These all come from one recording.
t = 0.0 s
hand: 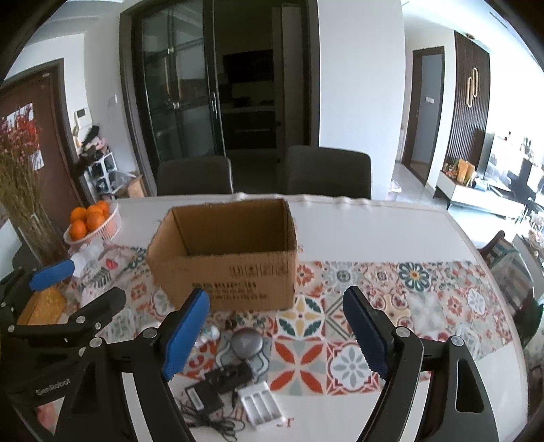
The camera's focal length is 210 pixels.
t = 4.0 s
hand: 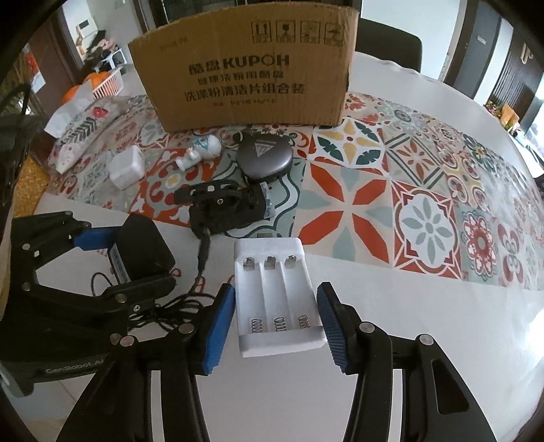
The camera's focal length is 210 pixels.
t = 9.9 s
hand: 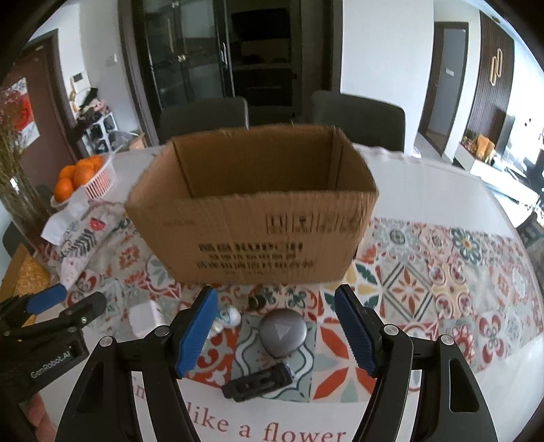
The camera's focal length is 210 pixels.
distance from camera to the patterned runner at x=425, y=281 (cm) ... 26
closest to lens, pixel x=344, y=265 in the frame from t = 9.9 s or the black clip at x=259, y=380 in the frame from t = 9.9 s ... black clip at x=259, y=380 in the frame from t = 9.9 s
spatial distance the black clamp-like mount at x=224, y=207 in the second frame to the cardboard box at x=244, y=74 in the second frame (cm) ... 14
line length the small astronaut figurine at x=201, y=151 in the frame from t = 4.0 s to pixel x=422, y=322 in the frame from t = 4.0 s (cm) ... 27
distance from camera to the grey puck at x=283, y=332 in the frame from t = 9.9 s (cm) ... 21
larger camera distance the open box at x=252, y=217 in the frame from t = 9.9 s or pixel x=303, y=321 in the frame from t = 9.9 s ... pixel x=303, y=321 in the frame from t = 9.9 s
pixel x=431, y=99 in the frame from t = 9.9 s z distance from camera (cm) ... 213
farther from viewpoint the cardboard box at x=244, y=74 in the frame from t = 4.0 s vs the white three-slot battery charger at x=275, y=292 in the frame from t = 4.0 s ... cardboard box
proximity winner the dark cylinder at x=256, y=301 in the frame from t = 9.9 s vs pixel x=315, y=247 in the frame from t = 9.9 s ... pixel x=315, y=247 in the frame from t = 9.9 s
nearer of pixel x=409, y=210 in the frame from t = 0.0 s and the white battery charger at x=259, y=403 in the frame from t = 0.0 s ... white battery charger at x=259, y=403 in the frame from t = 0.0 s
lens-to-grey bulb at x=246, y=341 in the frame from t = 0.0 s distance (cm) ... 30
